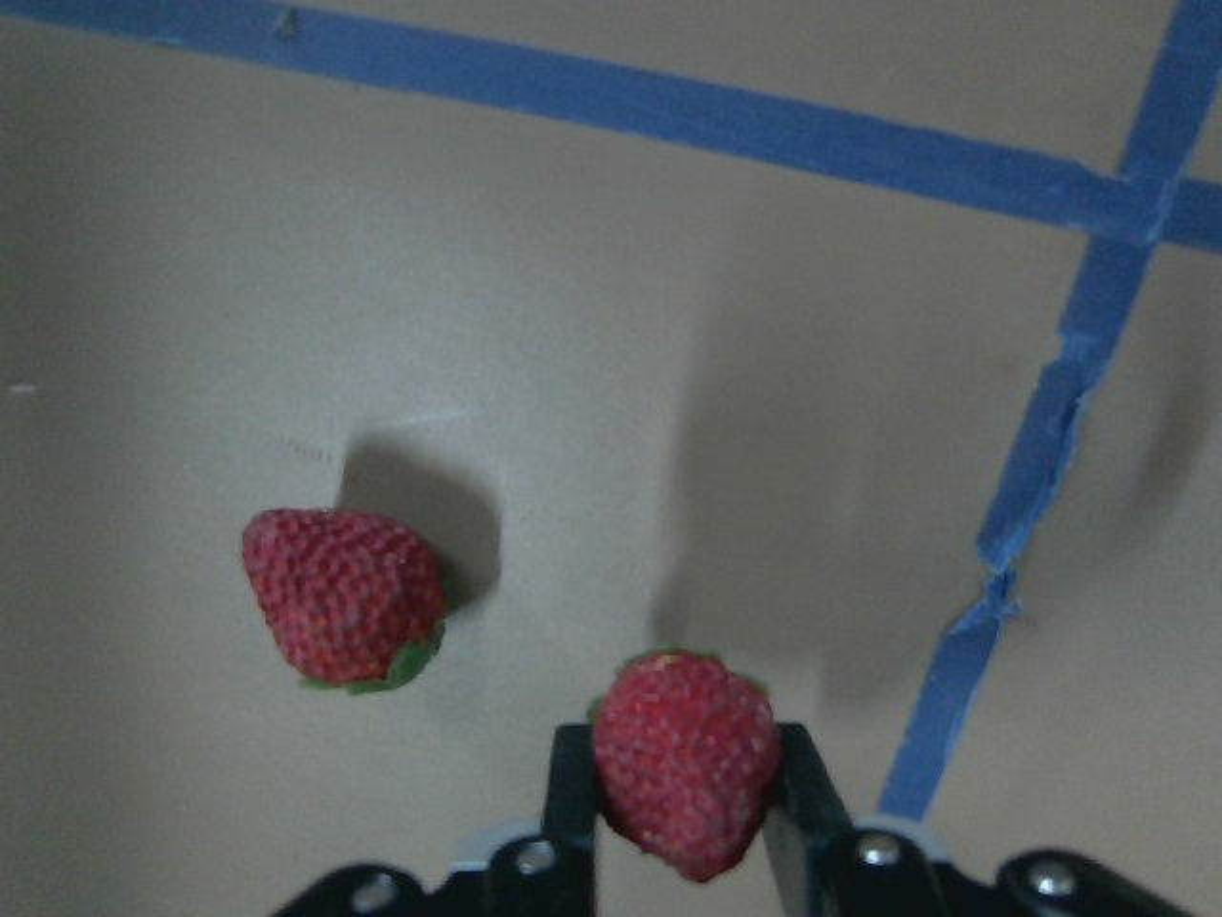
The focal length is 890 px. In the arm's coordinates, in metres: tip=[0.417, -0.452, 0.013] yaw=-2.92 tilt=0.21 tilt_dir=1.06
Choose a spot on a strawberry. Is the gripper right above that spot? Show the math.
Strawberry: pixel (684, 726)
Where the gripper would land: (681, 780)
Offset right in the image: about 0.002 m
Offset up in the image: about 0.022 m
Image right, in the arm's axes = (cos(yaw), sin(yaw)) = (cos(-2.92), sin(-2.92)) = (-0.976, -0.220)
Image up, in the arm's axes = (-sin(yaw), cos(yaw)) = (0.220, -0.976)
Move = offset right * image right + offset up * image up = 0.002 * (-0.976, -0.220) + 0.022 * (0.220, -0.976) = (0.003, -0.022) m
Target = tip + move = (0.417, -0.452) + (0.003, -0.022) = (0.420, -0.474) m
Distance to move = sqrt(0.003^2 + (-0.022)^2) = 0.022 m
Lined up (within 0.02 m)? 0.022 >= 0.02, so no
